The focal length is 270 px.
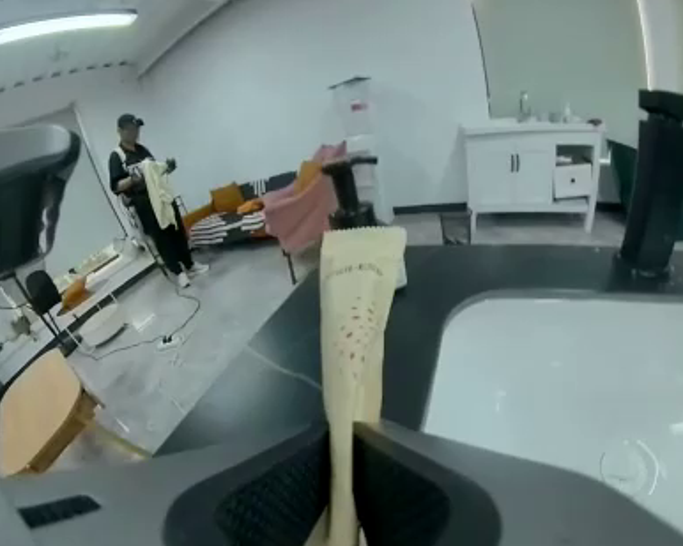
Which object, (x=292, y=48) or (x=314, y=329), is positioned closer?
(x=314, y=329)

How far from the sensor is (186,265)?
8.502ft

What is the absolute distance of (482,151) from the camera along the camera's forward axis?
1.701 meters

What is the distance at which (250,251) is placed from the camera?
283.0cm

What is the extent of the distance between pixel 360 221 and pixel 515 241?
199.4 cm

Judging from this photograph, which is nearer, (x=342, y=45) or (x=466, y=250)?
(x=466, y=250)

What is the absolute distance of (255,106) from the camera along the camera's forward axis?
8.624 ft

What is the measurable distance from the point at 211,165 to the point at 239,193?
0.636m

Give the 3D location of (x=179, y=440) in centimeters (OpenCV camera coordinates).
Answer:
(-12.7, 13.1, 16.7)

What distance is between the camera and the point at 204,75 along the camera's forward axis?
2594mm

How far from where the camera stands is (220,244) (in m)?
3.318

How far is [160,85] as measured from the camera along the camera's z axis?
2849 mm

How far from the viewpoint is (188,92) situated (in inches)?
109.56

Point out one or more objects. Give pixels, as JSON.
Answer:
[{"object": "basin", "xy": [655, 375]}, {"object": "flat cream toothbrush packet", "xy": [351, 341]}, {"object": "black tap", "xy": [655, 181]}]

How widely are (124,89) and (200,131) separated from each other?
1470 millimetres

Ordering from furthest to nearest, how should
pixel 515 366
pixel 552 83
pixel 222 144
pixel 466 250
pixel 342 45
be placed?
pixel 222 144
pixel 342 45
pixel 552 83
pixel 466 250
pixel 515 366

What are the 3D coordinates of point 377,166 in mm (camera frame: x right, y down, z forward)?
(314, -922, 2231)

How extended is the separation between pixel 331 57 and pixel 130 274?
11.736 feet
